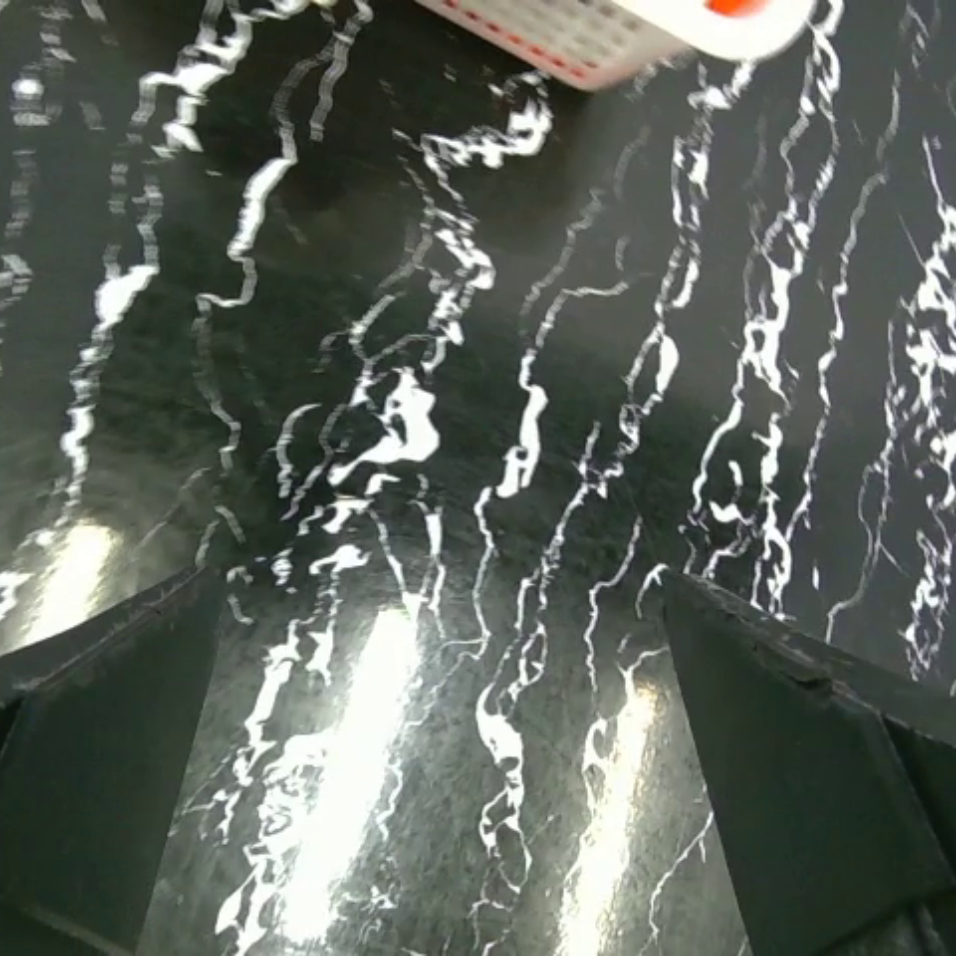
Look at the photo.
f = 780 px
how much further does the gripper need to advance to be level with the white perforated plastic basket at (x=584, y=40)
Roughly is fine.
0.25 m

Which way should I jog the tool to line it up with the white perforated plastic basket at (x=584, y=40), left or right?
right

